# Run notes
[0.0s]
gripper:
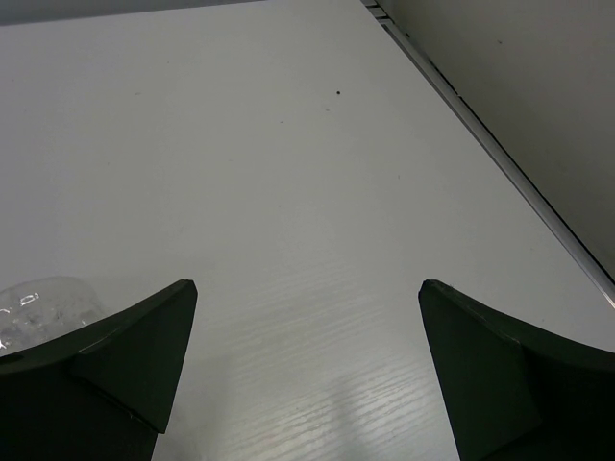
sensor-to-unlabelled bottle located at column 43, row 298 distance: 23.7 centimeters.
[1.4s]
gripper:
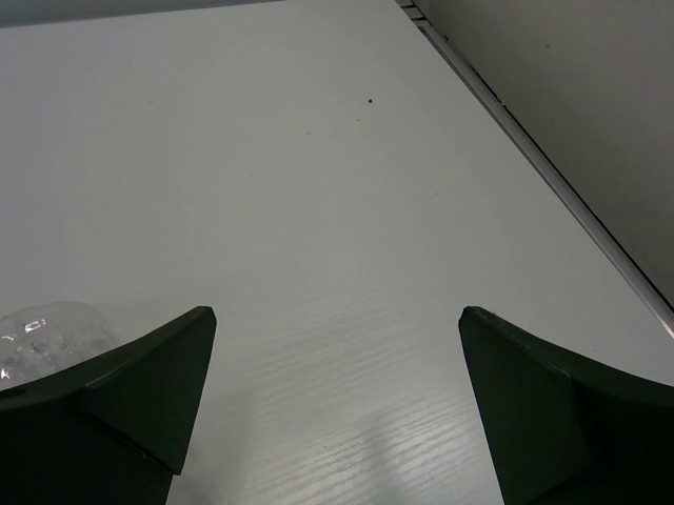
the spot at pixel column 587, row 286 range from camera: 28.8 centimeters.
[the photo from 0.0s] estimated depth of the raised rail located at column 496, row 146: 38.9 centimeters.
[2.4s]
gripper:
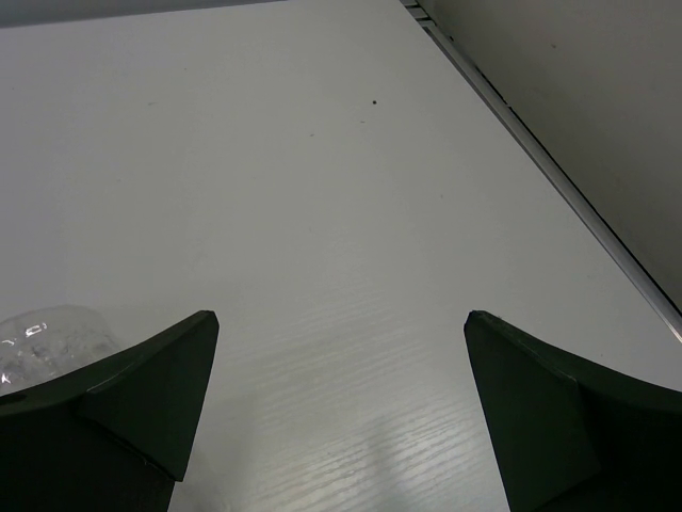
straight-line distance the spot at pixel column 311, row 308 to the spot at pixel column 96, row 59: 31.8 centimeters.
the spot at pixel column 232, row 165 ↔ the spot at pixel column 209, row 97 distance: 8.6 centimeters.
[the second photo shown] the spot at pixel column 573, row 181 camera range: 39.9 centimeters.
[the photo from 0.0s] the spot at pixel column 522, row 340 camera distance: 8.5 centimeters.
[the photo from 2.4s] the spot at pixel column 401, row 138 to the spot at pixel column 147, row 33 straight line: 27.3 centimeters.
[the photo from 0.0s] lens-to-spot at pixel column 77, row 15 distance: 42.6 centimeters.
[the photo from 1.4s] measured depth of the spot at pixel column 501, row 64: 45.3 centimeters.
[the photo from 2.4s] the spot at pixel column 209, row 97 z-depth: 36.1 centimeters.
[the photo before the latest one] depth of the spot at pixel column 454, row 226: 30.6 centimeters.
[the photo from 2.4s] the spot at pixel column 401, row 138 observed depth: 35.5 centimeters.
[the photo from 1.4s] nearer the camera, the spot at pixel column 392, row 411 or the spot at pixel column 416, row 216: The spot at pixel column 392, row 411.
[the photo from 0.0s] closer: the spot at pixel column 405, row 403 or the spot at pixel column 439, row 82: The spot at pixel column 405, row 403.
